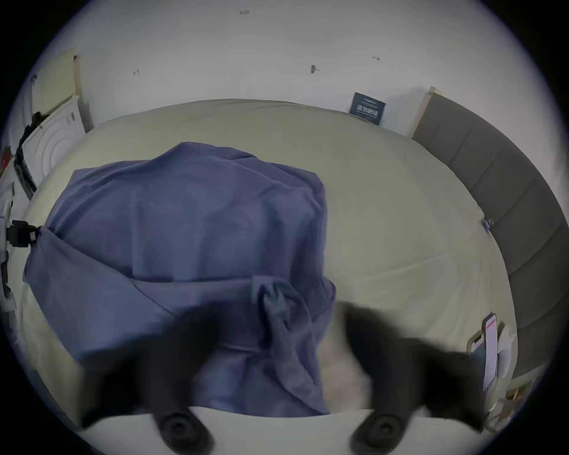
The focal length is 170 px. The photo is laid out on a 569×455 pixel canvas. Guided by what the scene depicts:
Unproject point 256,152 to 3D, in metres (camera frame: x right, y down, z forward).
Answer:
(-0.049, -0.132, 0.276)

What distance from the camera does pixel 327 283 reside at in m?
0.18

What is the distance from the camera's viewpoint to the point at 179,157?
26.5 cm

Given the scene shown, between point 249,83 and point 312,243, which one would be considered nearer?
point 312,243

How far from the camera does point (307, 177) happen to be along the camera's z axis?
27.0 cm

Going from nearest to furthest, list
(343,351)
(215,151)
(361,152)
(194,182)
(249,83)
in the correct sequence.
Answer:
(343,351)
(194,182)
(215,151)
(361,152)
(249,83)

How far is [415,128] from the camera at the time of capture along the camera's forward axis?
59.3 centimetres

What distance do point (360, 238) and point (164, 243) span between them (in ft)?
0.82

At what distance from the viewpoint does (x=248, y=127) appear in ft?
1.17

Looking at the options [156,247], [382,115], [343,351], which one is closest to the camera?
[343,351]

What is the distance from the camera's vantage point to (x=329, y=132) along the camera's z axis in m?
0.40

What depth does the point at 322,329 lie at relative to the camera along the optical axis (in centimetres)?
15.1

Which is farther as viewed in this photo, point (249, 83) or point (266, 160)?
point (249, 83)

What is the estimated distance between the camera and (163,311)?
0.451 feet

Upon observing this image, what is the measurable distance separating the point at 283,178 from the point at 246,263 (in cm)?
14.9

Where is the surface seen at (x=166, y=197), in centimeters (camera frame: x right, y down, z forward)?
(-18.6, -4.8, 22.1)

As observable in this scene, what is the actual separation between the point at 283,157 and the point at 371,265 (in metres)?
0.22

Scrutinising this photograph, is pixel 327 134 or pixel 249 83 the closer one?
pixel 327 134

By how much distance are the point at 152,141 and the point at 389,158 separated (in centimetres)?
60.2

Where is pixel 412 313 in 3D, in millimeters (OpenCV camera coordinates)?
(142, 95, 135)

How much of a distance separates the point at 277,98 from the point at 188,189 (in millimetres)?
699

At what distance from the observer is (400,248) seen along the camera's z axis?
18.5cm

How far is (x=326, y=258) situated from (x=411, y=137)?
0.93 m
